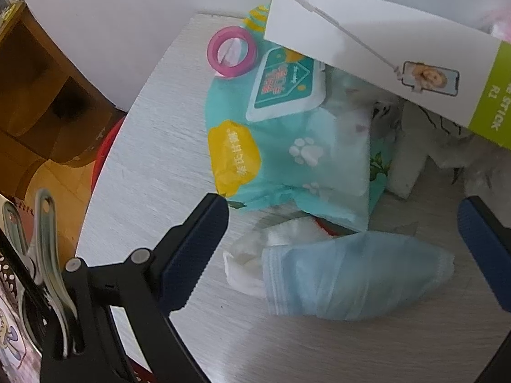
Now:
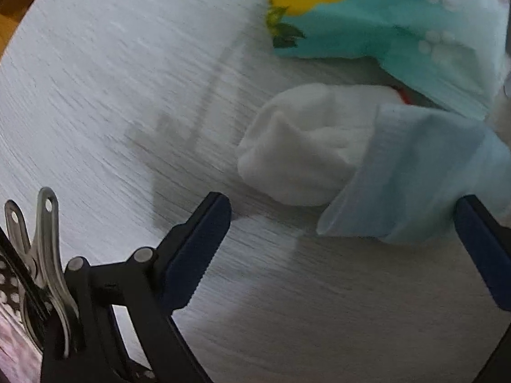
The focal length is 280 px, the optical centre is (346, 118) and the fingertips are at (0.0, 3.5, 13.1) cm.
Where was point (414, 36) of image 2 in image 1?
[299, 188]
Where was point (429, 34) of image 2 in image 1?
[304, 186]
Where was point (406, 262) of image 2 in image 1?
[359, 330]
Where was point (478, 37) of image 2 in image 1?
[337, 177]
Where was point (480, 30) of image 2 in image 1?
[338, 170]
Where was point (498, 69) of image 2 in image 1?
[363, 192]
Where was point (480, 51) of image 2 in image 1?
[340, 187]
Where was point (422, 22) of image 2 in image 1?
[298, 180]
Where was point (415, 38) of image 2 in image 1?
[301, 189]
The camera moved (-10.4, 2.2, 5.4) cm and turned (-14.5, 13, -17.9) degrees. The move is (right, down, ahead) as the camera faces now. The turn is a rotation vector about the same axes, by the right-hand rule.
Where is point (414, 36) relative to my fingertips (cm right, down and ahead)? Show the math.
Same point in image 1: (299, 188)
Lens distortion: small
With the camera's turn undone = (299, 188) rotated by (14.5, -13, 17.9) degrees = (223, 90)
Disparity in x = 223 - 414 = -191 px
Pixels from centre = 223 - 346 = -123 px
Depth = (focal length * move right - pixels from centre * move ahead) / disparity = (280 * (-10.4) - (-123) * 5.4) / (-191) = (-2912 - (-664.2)) / (-191) = -2247.8 / (-191) = 11.8 cm
Right of the camera ~ 3.1 cm
Down from the camera ~ -3.7 cm
Offset = (right, down, depth) - fingertips = (3.1, -3.7, 11.8) - (0.0, 3.5, 13.1) = (3.1, -7.2, -1.3) cm
Would the fingertips close on that exact spot? no
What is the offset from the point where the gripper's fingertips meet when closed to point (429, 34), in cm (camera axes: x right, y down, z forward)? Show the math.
Same point in image 1: (304, 186)
Lens distortion: small
With the camera's turn undone = (304, 186) rotated by (14.5, -13, 17.9) degrees = (229, 90)
Disparity in x = 229 - 429 = -200 px
Pixels from centre = 229 - 346 = -117 px
Depth = (focal length * move right - pixels from centre * move ahead) / disparity = (280 * (-10.4) - (-117) * 5.4) / (-200) = (-2912 - (-631.8)) / (-200) = -2280.2 / (-200) = 11.4 cm
Right of the camera ~ 3.6 cm
Down from the camera ~ -3.7 cm
Offset = (right, down, depth) - fingertips = (3.6, -3.7, 11.4) - (0.0, 3.5, 13.1) = (3.6, -7.2, -1.7) cm
Would the fingertips close on that exact spot? no
